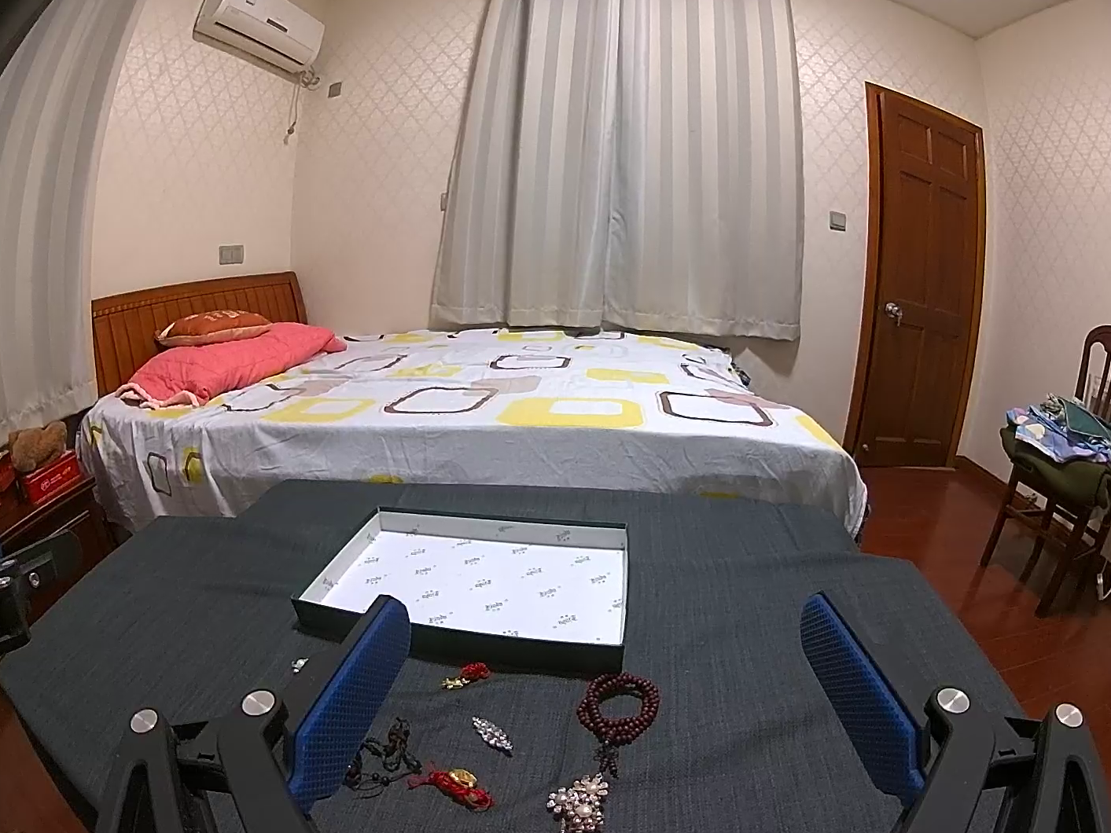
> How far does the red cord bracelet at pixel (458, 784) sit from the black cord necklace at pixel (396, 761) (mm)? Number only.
57
